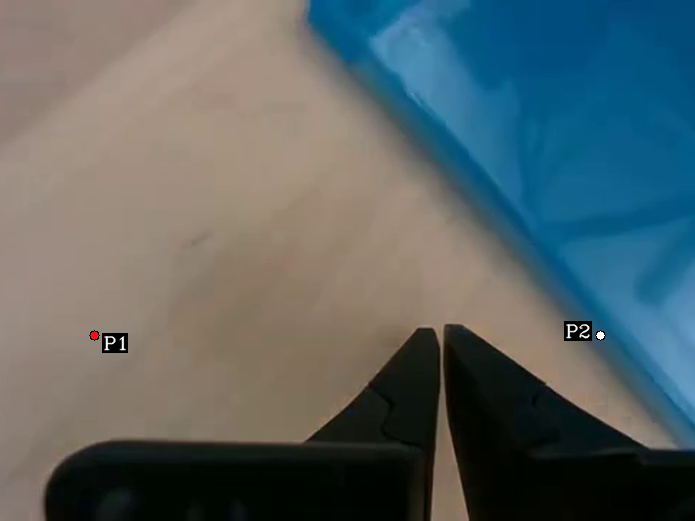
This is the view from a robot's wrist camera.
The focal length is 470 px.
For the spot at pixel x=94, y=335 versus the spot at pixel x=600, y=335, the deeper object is the spot at pixel x=600, y=335.
